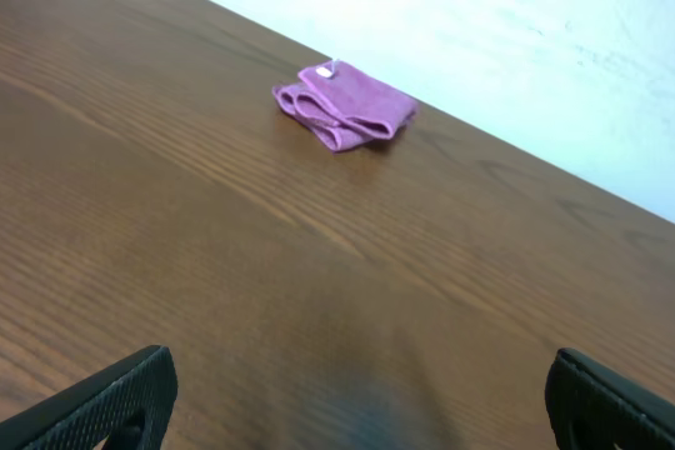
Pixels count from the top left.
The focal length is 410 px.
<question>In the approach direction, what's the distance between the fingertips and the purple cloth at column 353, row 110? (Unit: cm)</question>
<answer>36.6 cm</answer>
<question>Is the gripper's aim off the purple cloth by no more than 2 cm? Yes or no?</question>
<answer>yes</answer>
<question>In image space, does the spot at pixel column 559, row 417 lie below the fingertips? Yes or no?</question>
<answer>yes</answer>
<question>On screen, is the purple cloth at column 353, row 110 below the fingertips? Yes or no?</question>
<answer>no</answer>
